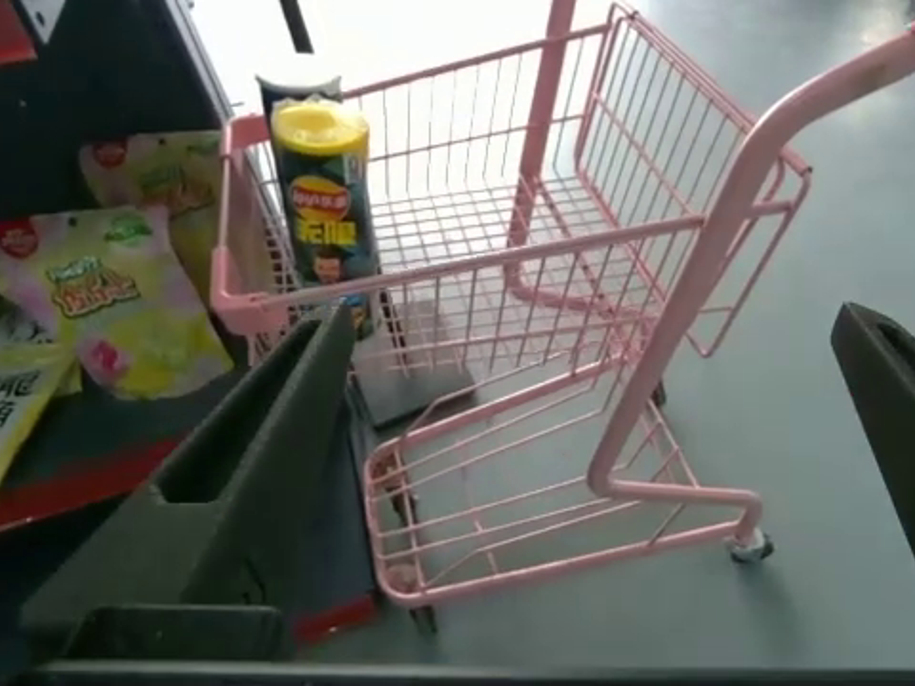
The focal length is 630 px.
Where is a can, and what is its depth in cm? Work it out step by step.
Pixel: (319, 130)
Endpoints: (283, 195), (365, 186)
Size in pixels = sqrt((365 - 283)^2 + (195 - 186)^2) = 82 px
Real size ≈ 6.2 cm
Distance = focal length * real size / size in pixels = 630 * 6.2 / 82 = 47.6 cm
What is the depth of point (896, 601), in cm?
105.7
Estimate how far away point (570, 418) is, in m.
1.281
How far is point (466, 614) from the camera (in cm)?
102.9
